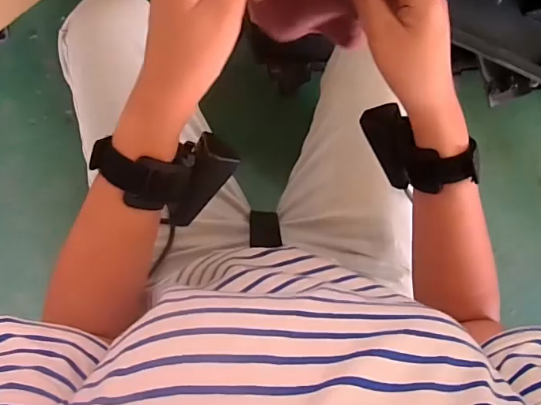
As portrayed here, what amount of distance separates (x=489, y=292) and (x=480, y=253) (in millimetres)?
37

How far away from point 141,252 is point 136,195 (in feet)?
0.177

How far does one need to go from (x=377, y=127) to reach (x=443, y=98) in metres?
0.081

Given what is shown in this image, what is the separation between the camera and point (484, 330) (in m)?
0.383

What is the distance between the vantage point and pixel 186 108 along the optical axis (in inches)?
11.81

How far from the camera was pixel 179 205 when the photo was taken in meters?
0.356

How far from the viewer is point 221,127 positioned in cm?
93.0

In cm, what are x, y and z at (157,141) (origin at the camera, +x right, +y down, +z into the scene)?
(-7.0, -3.8, 29.6)

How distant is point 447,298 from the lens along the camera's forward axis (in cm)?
38.0

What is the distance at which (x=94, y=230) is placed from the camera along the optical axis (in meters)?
0.326

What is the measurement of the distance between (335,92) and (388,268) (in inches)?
8.78

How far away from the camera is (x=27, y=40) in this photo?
0.868 meters

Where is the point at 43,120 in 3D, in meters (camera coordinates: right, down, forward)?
(-0.455, -0.169, 0.900)

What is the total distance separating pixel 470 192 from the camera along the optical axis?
0.362 meters

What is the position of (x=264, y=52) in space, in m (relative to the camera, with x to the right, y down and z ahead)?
(-0.007, -0.270, 0.850)

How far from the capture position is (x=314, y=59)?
83.3cm
